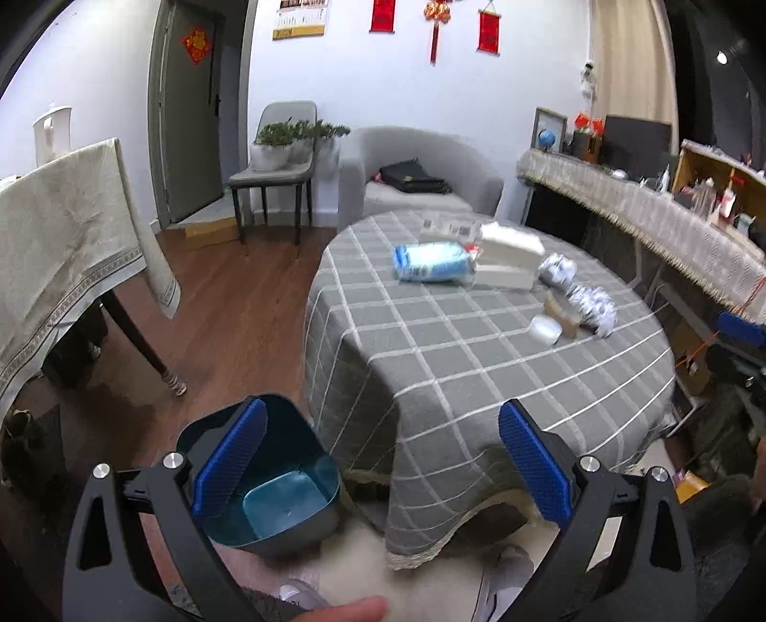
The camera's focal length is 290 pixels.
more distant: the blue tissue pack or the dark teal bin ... The dark teal bin
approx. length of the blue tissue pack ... 3 inches
